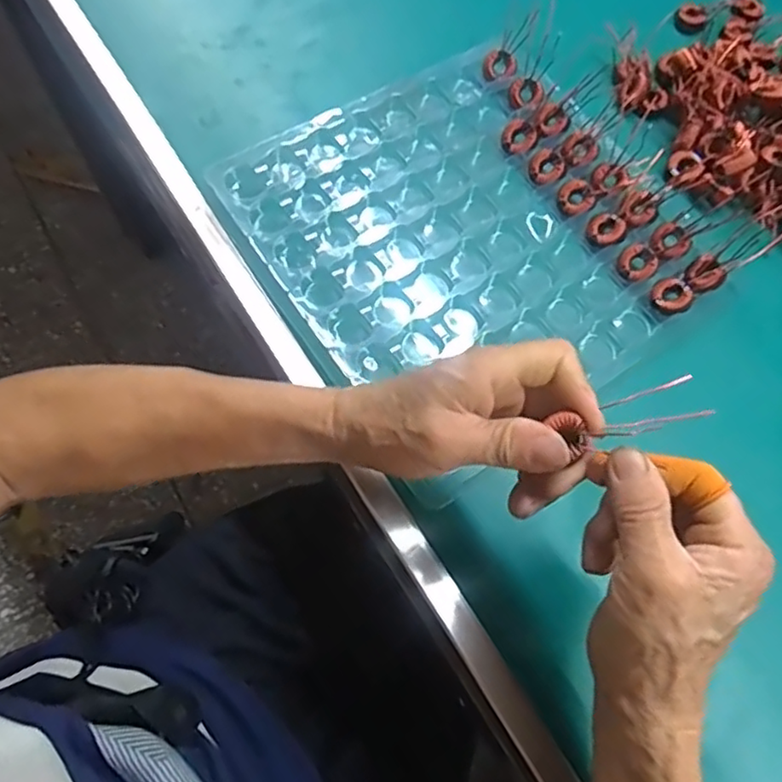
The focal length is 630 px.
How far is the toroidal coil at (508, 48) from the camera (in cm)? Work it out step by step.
Endpoints: (532, 11), (505, 79)
Physical span ~ 6.0 cm
Span in the image = sqrt((532 - 505)**2 + (79 - 11)**2) = 73 px
Depth = focal length * physical span / span in the image = 630 * 6.0 / 73 = 51.8 cm
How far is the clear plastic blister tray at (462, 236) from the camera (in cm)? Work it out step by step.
Endpoints: (415, 75), (607, 385)
Physical span ~ 26.2 cm
Span in the image = sqrt((607 - 415)**2 + (385 - 75)**2) = 365 px
Depth = focal length * physical span / span in the image = 630 * 26.2 / 365 = 45.2 cm
